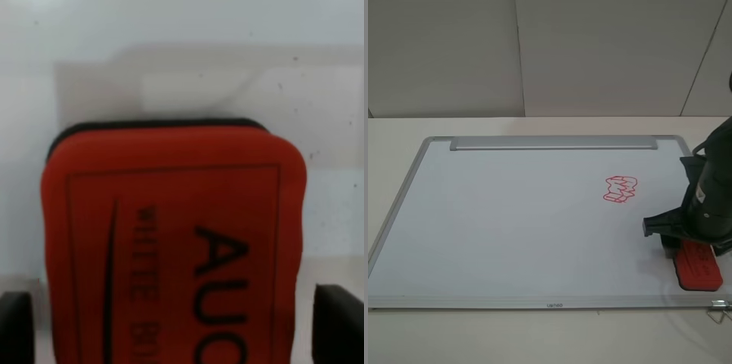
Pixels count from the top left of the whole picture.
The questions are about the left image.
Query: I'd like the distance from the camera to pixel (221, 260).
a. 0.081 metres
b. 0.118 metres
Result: b.
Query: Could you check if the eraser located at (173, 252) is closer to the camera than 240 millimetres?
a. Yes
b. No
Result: a.
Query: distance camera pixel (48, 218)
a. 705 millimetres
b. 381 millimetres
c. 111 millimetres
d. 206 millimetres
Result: c.
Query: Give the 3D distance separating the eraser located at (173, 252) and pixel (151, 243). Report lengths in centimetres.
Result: 0.6 centimetres
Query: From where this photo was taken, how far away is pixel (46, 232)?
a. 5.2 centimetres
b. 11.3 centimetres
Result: b.
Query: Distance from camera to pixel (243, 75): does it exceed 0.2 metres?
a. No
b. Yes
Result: a.
